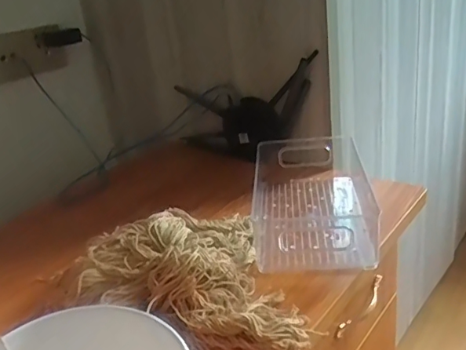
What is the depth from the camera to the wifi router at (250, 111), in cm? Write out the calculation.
Opposite edges: (174, 87), (318, 50)
Actual size across the view ≈ 27.3 cm
Apparent size = √((318 - 174)² + (87 - 50)²) = 149 px
Focal length ≈ 490 px
Depth = focal length × actual size / apparent size = 490 × 27.3 / 149 = 89.8 cm
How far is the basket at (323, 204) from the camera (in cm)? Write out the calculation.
Opposite edges: (315, 137), (315, 270)
Actual size across the view ≈ 19.3 cm
Apparent size = 270 - 137 = 133 px
Depth = focal length × actual size / apparent size = 490 × 19.3 / 133 = 71.1 cm
